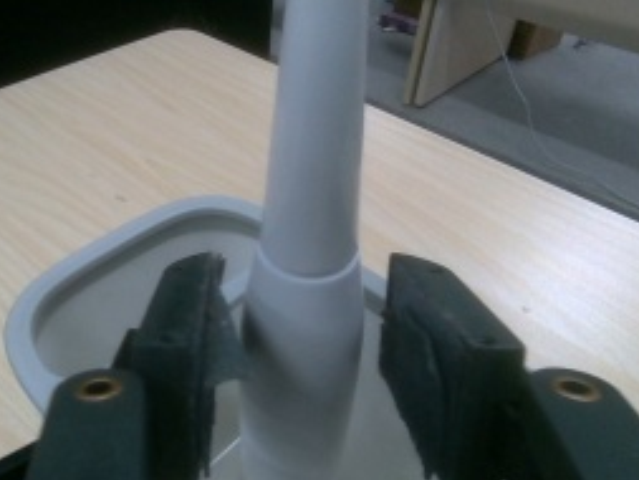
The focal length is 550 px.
Prompt: Seen from the camera, which is farther off, the spot at (140, 382) or the spot at (291, 433)?
Response: spot at (291, 433)

Prompt: Give me the depth of the spot at (549, 127). Give it in cm.
Response: 194.0

Prompt: Report the depth value at the spot at (513, 471). Give it in cm.
Response: 7.3

